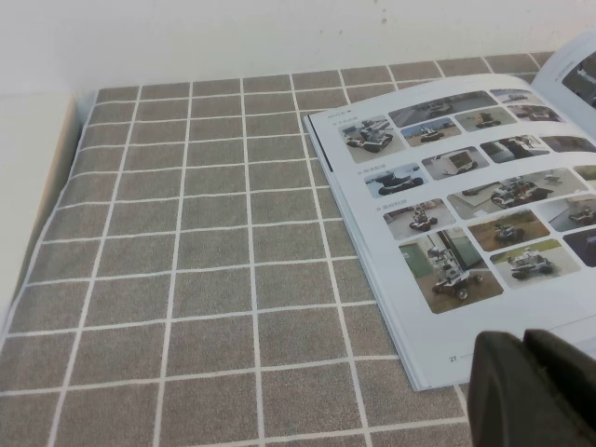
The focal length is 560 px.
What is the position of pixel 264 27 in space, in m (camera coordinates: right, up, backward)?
(-0.029, 0.196, -0.543)

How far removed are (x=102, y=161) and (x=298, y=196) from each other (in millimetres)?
167

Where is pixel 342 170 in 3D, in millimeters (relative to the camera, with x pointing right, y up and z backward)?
(37, 47, -431)

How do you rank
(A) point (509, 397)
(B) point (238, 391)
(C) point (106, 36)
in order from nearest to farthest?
1. (A) point (509, 397)
2. (B) point (238, 391)
3. (C) point (106, 36)

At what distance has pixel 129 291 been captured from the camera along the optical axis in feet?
1.12

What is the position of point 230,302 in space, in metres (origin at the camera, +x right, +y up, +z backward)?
(-0.038, -0.042, -0.333)

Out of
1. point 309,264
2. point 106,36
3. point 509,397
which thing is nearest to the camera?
point 509,397

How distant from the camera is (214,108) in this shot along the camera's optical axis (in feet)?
1.73

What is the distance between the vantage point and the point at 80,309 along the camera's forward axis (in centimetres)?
33.2

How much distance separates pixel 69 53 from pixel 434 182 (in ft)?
1.20

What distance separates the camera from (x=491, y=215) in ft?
1.15

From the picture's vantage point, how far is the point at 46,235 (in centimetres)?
38.9

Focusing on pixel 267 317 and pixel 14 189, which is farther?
pixel 14 189

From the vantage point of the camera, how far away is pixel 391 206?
378 millimetres

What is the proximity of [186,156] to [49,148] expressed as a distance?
11.9 cm

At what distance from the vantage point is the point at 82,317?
0.33 metres

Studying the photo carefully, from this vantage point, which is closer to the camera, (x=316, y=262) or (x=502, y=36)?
(x=316, y=262)

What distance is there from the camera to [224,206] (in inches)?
16.02

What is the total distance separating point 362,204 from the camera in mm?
389

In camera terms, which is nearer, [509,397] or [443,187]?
[509,397]

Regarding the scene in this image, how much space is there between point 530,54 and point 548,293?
377mm

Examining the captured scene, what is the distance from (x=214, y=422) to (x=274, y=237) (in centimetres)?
14.0
